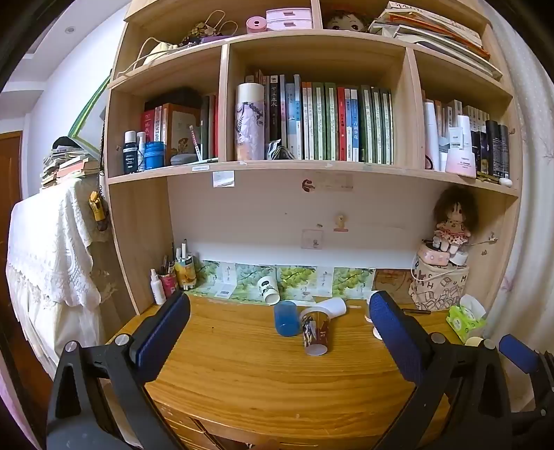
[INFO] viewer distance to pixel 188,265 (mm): 742
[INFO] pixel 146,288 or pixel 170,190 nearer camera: pixel 146,288
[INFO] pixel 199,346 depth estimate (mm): 485
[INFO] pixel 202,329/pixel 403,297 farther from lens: pixel 403,297
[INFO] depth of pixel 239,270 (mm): 795
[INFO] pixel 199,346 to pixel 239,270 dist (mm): 354
